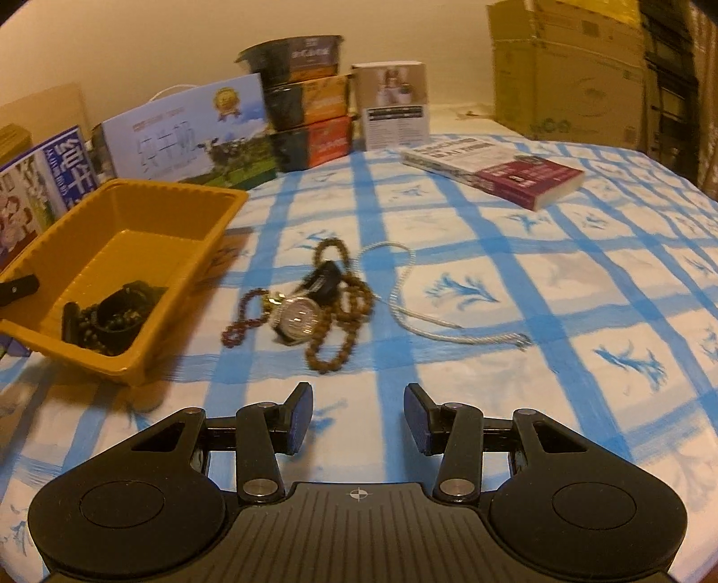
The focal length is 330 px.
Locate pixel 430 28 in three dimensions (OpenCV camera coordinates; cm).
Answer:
(27.1, -105.4, 90.5)

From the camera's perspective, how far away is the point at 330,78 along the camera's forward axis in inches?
20.69

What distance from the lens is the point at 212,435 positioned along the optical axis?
8.2 centimetres

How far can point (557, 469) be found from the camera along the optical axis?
0.056 meters

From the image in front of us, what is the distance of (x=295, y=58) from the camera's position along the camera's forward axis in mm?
467

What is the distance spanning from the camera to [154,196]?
14.08 inches

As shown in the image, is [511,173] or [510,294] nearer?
[510,294]

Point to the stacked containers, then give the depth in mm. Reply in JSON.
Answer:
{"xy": [310, 103], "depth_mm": 537}

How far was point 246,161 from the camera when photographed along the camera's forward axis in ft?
1.709

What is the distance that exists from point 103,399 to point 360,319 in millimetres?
230

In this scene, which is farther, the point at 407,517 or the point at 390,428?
the point at 390,428

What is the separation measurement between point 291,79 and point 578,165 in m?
0.583

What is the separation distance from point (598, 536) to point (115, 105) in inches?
67.46

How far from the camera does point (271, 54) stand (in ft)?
1.457

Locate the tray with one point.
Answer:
[188,250]

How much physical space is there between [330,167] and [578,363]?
20.72 inches

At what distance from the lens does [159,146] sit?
38.8 cm

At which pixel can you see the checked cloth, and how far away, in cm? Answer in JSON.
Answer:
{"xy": [515, 278], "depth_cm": 27.7}

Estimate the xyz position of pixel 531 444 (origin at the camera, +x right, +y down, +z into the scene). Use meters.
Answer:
(0.042, 0.032, 0.068)

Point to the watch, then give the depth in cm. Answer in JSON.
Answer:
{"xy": [299, 319], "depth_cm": 24.6}

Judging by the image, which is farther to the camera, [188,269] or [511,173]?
[511,173]

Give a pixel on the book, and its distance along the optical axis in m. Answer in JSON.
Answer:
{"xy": [493, 172], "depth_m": 0.437}
